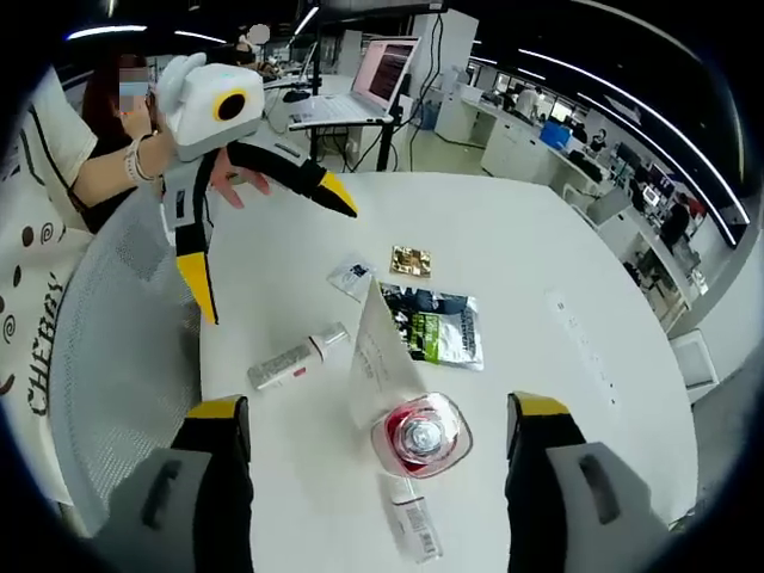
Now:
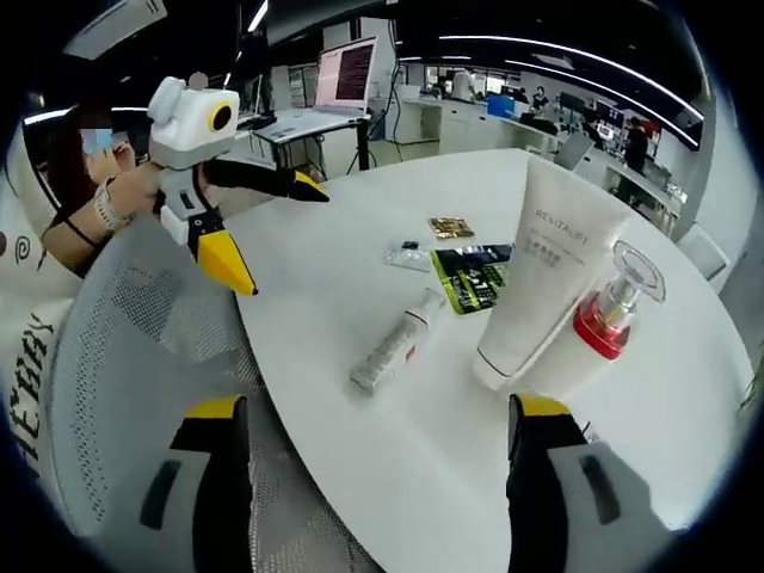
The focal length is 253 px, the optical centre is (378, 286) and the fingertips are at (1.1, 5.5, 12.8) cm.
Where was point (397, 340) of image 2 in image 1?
[290, 359]
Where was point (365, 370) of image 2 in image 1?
[258, 373]
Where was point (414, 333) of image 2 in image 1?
[306, 358]
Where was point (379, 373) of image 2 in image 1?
[266, 380]
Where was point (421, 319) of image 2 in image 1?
[318, 348]
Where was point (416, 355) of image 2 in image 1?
[304, 375]
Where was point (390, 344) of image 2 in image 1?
[284, 360]
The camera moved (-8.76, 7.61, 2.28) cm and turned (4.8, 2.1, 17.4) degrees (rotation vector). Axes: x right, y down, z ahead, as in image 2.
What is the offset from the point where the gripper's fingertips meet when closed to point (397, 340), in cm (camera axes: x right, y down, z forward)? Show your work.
In image 1: (290, 359)
Lens distortion: too large to triangulate
Depth by eye ≈ 21.2 cm
Right of the camera = (x − centre x) × depth ÷ focal length = (397 − 378) × 21.2 ÷ 253 = 1.6 cm
Down from the camera = (y − centre y) × depth ÷ focal length = (340 − 286) × 21.2 ÷ 253 = 4.5 cm
From the fingertips = (right, down, depth) − fingertips = (1.6, 4.5, 21.2) − (1.1, 5.5, 12.8) = (0.5, -1.0, 8.4) cm
If I closed now, would that point be between the fingertips? no
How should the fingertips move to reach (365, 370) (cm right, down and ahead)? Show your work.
In image 1: (258, 373)
Lens distortion: too large to triangulate
Depth by eye ≈ 19.4 cm
Right of the camera ≈ -1.0 cm
Down from the camera ≈ 6.7 cm
From the fingertips = (right, down, depth) − fingertips = (-1.0, 6.7, 19.4) − (1.1, 5.5, 12.8) = (-2.1, 1.2, 6.6) cm
If I closed now, would that point be between the fingertips? no
